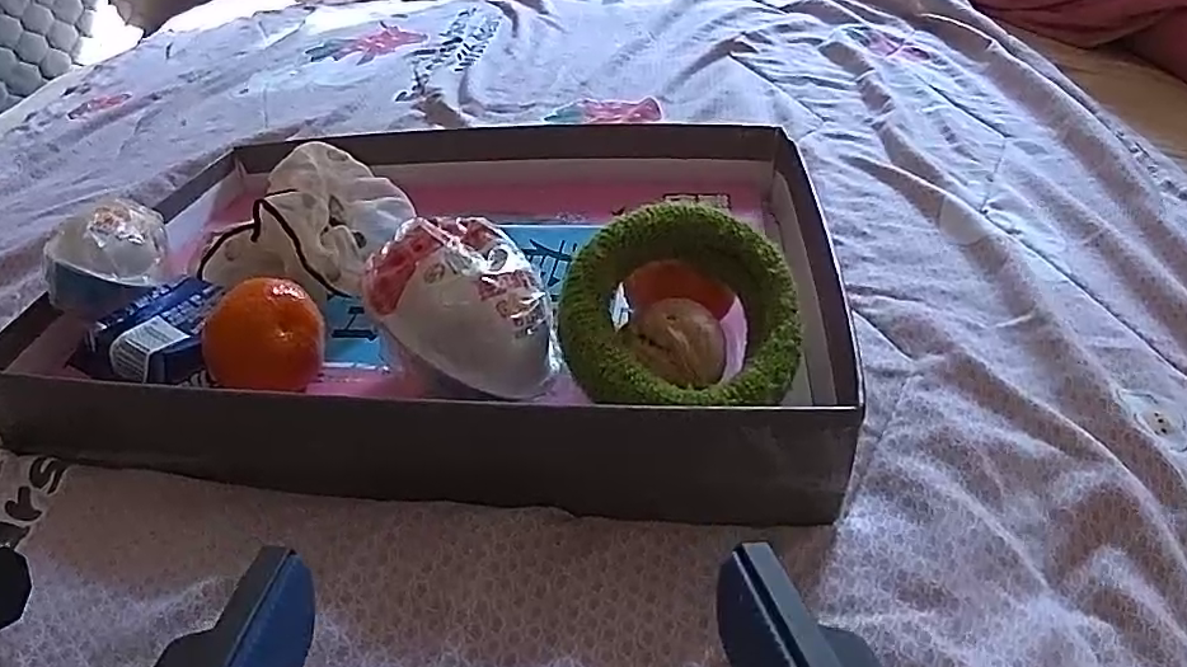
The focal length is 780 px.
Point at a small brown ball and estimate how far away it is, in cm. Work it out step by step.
Location: (680, 342)
Endpoints: (646, 309), (718, 381)
Apparent span = sqrt((718 - 646)^2 + (381 - 309)^2) = 102 px
Actual span ≈ 2.9 cm
Distance = focal length * actual span / apparent span = 780 * 2.9 / 102 = 22.2 cm
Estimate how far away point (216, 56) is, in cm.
72.4
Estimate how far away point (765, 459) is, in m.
0.186
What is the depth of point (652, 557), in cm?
19.0
